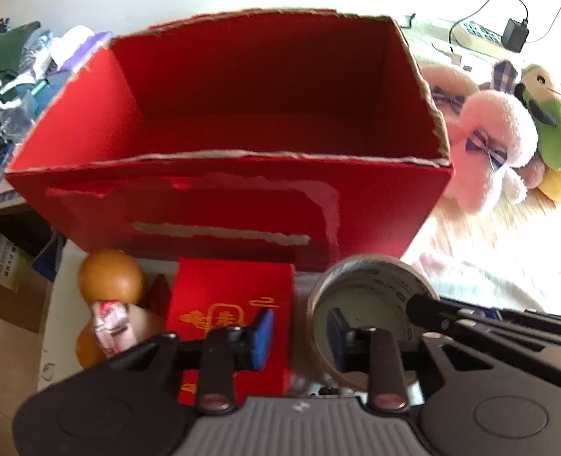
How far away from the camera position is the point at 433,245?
220 millimetres

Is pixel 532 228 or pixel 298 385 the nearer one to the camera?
pixel 298 385

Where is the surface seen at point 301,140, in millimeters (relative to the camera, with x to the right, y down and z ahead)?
(20, -86, 284)

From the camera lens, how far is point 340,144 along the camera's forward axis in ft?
0.91

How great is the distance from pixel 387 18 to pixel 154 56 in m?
0.22

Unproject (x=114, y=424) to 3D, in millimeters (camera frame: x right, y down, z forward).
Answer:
(-36, 41, 45)

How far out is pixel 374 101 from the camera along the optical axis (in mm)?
263

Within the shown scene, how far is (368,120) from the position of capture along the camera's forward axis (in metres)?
0.28

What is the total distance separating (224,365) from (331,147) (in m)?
0.24

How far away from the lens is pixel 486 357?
0.220 ft

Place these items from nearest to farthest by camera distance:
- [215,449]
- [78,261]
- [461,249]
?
[215,449], [461,249], [78,261]

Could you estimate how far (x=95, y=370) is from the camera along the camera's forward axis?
0.209 feet

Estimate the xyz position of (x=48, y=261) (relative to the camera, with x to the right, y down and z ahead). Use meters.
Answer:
(-0.261, 0.034, 0.256)

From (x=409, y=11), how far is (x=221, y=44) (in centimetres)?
51.1

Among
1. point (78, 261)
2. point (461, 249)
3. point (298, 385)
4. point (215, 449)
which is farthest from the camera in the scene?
point (78, 261)

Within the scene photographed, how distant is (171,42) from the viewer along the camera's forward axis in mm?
232

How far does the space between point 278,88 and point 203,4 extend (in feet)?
1.53

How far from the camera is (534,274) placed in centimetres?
19.4

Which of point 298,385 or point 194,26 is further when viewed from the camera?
point 194,26

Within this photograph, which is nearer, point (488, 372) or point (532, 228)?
point (488, 372)

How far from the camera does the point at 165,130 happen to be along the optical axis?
314mm

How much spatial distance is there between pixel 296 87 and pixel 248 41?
67 millimetres

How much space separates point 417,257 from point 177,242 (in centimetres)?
18.0
